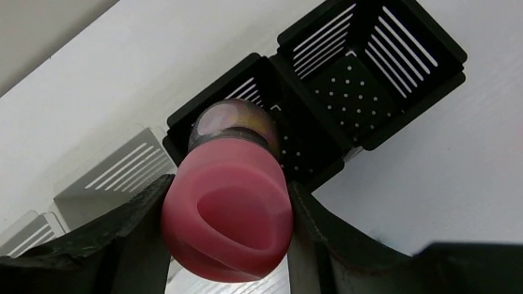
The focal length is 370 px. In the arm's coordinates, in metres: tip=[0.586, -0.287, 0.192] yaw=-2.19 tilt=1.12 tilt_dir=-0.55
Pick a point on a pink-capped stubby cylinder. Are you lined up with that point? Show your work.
Pink-capped stubby cylinder: at (226, 217)
Where the gripper would land, going straight down: (230, 187)
Error right in the picture ≈ 0.006 m
Error up in the picture ≈ -0.013 m
Picture right, in the arm's axes = (cos(yaw), sin(yaw)) = (cos(-2.19), sin(-2.19)) = (-0.580, -0.814)
Picture up, in the arm's axes = (-sin(yaw), cos(yaw)) = (0.814, -0.580)
Move = error right · picture right + error up · picture up = 0.006 · (-0.580, -0.814) + (-0.013) · (0.814, -0.580) = (-0.014, 0.003) m
Target = tip + move = (0.586, -0.287) + (-0.014, 0.003) = (0.572, -0.284) m
Length of the move = √((-0.014)² + 0.003²) = 0.014 m
Lined up (within 0.02 m)? 0.014 < 0.02, so yes
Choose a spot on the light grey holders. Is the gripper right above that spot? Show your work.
Light grey holders: at (114, 176)
Where the gripper would land, going straight down: (230, 187)
Error right in the picture ≈ -0.099 m
Error up in the picture ≈ 0.020 m
Picture right, in the arm's axes = (cos(yaw), sin(yaw)) = (cos(-2.19), sin(-2.19)) = (-0.580, -0.814)
Picture up, in the arm's axes = (-sin(yaw), cos(yaw)) = (0.814, -0.580)
Move = error right · picture right + error up · picture up = -0.099 · (-0.580, -0.814) + 0.020 · (0.814, -0.580) = (0.074, 0.069) m
Target = tip + move = (0.586, -0.287) + (0.074, 0.069) = (0.660, -0.218) m
Length of the move = √(0.074² + 0.069²) = 0.101 m
Lined up (within 0.02 m)? 0.101 ≥ 0.02, so no
